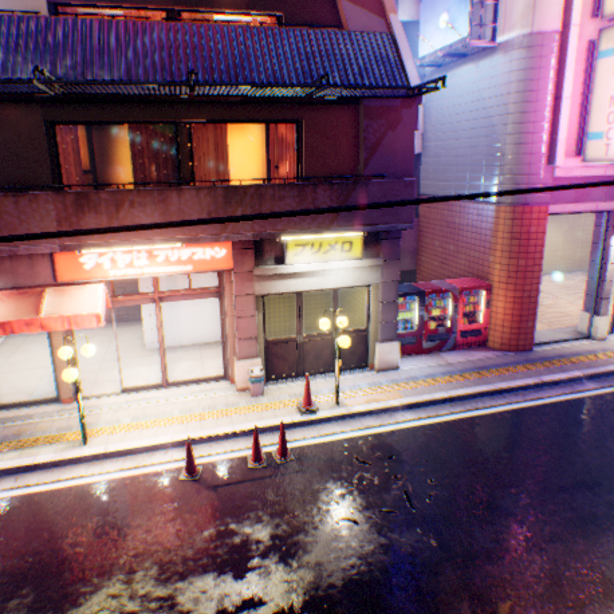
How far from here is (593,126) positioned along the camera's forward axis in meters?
11.5

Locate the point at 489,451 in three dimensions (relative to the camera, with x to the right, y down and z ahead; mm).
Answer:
(3834, 2977, 9715)

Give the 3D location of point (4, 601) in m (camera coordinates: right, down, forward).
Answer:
(-4.38, 4.19, 6.39)

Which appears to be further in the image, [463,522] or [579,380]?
[579,380]

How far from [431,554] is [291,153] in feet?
29.2

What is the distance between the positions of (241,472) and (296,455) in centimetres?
123

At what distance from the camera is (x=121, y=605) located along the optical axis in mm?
6394

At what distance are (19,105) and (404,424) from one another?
1119 centimetres

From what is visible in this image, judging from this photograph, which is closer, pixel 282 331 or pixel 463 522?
pixel 463 522

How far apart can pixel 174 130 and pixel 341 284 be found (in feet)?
18.6

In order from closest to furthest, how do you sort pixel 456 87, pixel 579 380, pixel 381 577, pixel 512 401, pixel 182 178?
1. pixel 381 577
2. pixel 182 178
3. pixel 512 401
4. pixel 579 380
5. pixel 456 87

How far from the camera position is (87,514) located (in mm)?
7904

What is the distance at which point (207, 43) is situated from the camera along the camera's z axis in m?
8.64

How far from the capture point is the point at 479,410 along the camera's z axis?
11.2 metres

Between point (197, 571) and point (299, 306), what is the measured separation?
635cm

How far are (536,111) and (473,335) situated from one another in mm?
6723

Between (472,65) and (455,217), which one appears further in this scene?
(455,217)

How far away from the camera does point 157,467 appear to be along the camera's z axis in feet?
29.8

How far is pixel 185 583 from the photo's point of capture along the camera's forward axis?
6724 millimetres

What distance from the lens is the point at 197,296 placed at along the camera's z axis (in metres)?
11.2

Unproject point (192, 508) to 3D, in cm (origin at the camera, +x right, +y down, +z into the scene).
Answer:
(-211, 360, 807)

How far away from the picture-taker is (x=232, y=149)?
1059cm

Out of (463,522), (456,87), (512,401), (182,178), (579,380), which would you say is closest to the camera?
(463,522)
